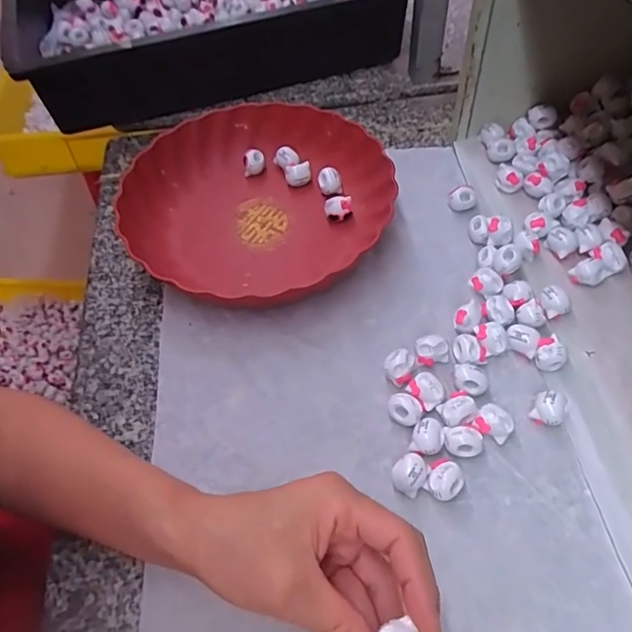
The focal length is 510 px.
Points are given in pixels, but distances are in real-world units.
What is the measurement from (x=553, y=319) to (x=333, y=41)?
0.41 meters

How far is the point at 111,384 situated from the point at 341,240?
0.774ft

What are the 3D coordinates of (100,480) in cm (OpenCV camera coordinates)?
(-12.0, 9.2, 28.8)

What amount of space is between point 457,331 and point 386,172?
0.17 m

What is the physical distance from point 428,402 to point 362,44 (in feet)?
1.45

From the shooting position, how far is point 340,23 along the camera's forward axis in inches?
22.52

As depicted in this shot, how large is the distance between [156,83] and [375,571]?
0.53 metres

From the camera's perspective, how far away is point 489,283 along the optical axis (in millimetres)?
426

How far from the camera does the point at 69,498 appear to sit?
29.6 cm

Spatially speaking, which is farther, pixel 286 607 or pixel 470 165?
pixel 470 165

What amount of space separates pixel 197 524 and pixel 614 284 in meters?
0.36

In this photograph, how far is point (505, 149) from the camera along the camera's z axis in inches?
19.53

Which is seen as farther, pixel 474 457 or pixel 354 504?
pixel 474 457

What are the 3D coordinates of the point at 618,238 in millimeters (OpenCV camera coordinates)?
(253, -65, 426)

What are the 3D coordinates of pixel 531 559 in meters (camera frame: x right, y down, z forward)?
(0.135, 0.152, 0.318)

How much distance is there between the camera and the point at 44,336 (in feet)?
3.93

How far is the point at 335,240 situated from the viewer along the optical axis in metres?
0.49

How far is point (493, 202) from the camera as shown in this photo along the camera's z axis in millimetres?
486

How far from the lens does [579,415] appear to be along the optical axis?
0.36 metres

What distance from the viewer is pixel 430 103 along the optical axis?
0.60 metres

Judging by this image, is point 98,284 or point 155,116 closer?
point 98,284

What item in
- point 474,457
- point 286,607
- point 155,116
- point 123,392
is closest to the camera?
point 286,607

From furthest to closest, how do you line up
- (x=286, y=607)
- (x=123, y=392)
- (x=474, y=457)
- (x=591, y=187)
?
(x=591, y=187) > (x=123, y=392) > (x=474, y=457) > (x=286, y=607)
